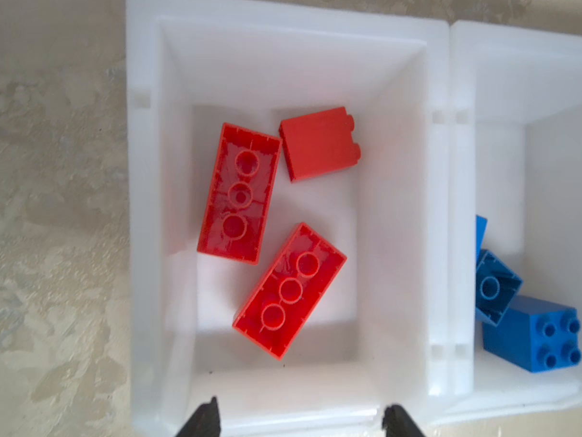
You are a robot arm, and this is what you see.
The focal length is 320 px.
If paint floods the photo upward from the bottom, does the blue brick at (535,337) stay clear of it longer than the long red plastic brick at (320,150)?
no
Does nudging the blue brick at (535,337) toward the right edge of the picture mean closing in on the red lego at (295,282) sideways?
no
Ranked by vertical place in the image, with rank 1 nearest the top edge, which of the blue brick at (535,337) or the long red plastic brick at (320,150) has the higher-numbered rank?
the blue brick
